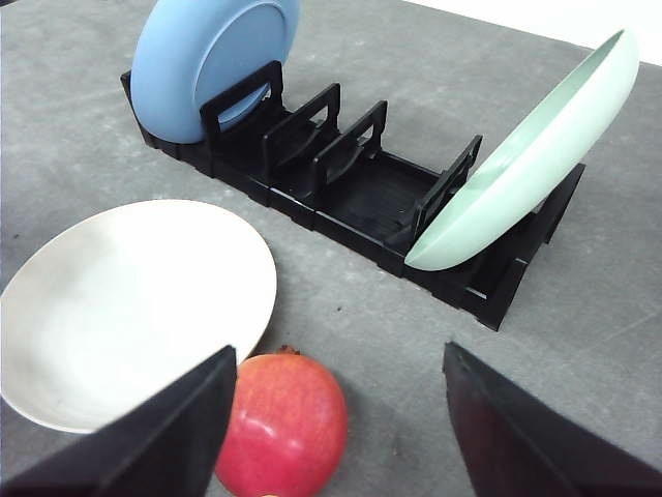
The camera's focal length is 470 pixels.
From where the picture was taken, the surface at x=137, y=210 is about 40.4 cm away.
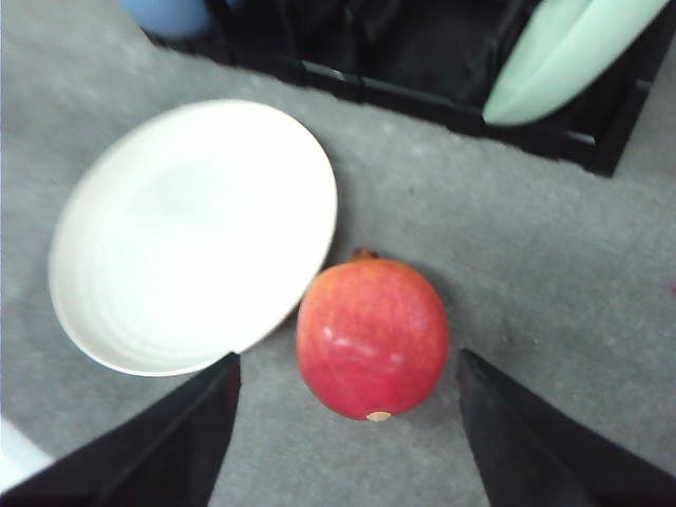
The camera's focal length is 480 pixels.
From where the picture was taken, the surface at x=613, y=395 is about 24.3 cm away.
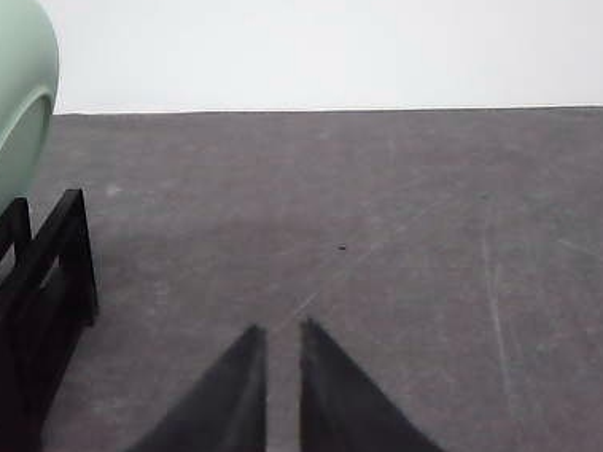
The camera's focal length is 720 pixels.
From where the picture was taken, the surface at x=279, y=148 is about 64.2 cm away.
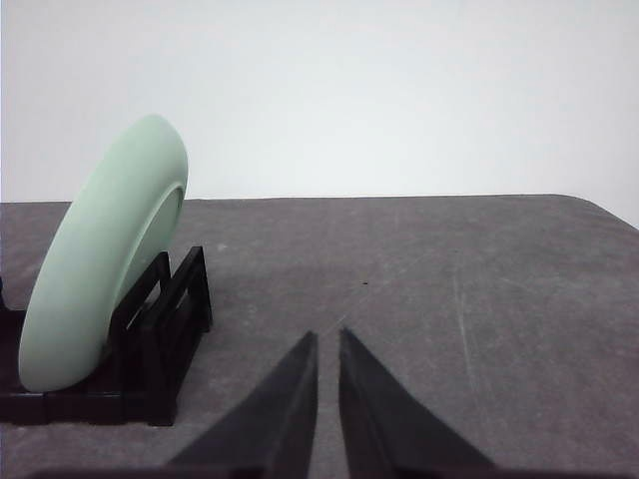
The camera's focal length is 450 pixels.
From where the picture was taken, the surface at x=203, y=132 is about 70.4 cm away.
